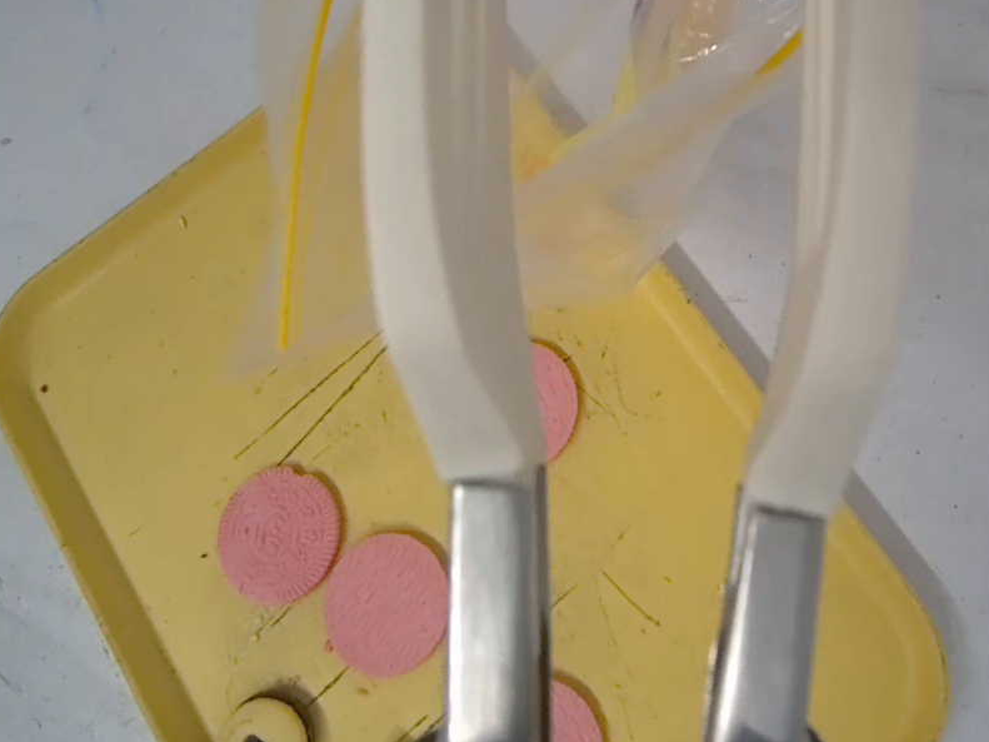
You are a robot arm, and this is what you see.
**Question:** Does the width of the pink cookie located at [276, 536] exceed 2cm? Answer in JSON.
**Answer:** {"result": true}

